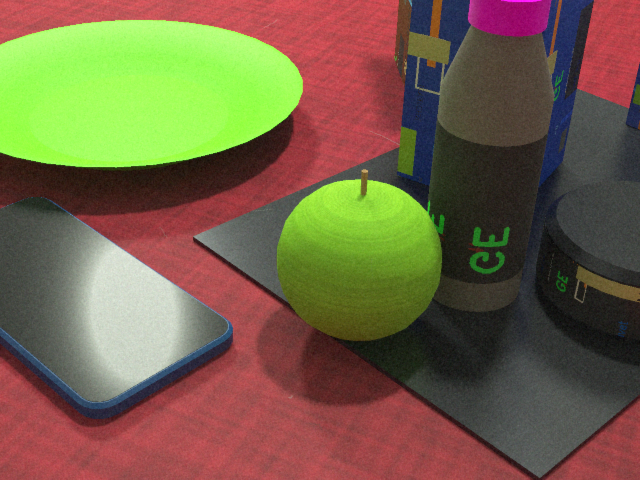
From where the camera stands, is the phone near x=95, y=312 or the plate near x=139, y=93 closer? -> The phone
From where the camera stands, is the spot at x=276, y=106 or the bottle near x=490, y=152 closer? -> The bottle near x=490, y=152
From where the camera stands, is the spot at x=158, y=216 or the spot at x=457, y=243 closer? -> The spot at x=457, y=243
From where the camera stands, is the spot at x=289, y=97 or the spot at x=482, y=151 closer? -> The spot at x=482, y=151
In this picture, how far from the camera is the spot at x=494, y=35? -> 0.354m
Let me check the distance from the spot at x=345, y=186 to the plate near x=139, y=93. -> 0.249m
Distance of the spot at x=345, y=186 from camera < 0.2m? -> No
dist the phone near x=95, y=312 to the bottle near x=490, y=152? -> 0.174m
